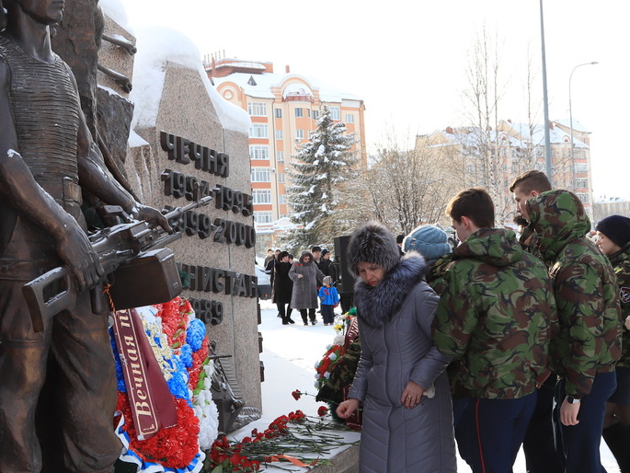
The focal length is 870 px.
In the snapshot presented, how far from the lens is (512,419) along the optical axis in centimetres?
416

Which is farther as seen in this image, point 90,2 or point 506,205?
point 506,205

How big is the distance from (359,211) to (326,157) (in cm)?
482

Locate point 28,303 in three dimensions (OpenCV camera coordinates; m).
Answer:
(-1.04, 0.24, 3.17)

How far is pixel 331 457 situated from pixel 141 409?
4.90 feet

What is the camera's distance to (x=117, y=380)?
162 inches

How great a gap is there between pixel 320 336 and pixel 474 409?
1410 cm

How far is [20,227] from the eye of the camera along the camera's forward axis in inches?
137

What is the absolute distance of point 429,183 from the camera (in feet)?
125

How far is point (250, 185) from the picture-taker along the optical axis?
27.1 feet

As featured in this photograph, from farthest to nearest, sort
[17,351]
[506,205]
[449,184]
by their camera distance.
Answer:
[449,184] > [506,205] > [17,351]

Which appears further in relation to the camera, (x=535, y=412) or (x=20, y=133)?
(x=535, y=412)

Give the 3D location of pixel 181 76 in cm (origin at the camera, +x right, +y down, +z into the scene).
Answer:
(-111, -133, 725)

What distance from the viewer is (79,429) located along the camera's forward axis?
3645 mm

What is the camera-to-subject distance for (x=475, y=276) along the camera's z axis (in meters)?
4.15

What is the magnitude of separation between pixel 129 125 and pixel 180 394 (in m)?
1.88

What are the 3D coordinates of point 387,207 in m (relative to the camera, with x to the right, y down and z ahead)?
(3.17, -1.26, 37.89)

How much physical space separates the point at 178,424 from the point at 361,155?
43218mm

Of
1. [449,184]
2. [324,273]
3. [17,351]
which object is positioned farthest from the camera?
[449,184]

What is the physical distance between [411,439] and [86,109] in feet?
7.88

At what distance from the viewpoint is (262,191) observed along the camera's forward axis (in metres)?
72.1

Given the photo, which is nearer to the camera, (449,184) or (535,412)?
(535,412)

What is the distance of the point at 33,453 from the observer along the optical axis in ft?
11.4
